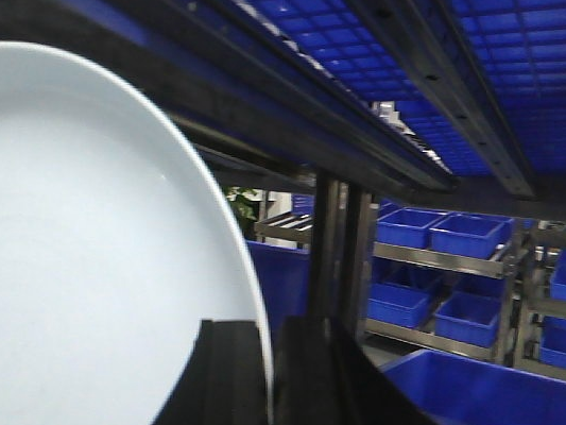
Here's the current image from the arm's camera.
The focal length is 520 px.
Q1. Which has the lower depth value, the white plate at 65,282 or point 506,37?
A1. the white plate at 65,282

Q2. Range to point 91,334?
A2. 5.9 inches

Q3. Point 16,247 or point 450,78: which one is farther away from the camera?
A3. point 450,78

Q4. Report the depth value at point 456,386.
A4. 44.1 inches

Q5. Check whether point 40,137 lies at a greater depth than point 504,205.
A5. no

